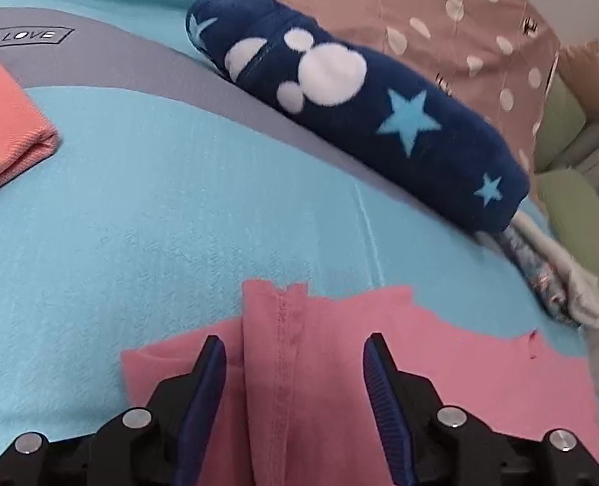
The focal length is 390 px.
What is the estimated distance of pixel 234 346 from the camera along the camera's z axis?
0.465 ft

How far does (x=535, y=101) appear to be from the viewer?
105.5cm

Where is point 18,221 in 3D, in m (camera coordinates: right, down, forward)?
(-0.123, -0.010, 0.137)

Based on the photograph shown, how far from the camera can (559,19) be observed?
1002mm

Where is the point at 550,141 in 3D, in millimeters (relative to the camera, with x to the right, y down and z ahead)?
(955, -387, 1208)

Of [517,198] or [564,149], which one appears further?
[564,149]

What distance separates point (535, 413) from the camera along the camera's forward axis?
0.242 meters

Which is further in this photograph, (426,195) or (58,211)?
(426,195)

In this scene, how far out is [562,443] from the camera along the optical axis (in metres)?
0.060

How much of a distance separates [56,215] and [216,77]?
214 millimetres

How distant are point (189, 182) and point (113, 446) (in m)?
0.145

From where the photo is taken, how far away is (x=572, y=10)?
96.9 centimetres

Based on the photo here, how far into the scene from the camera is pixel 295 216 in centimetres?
21.5

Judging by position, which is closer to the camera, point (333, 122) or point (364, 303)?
point (364, 303)

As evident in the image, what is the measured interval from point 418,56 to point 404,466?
86.8cm

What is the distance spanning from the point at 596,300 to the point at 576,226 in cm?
76.1

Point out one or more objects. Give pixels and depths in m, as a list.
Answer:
- pink garment (339,342): 0.168 m
- navy star roll (364,116): 0.318 m
- turquoise bedspread (145,229): 0.160 m

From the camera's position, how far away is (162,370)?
0.386 feet
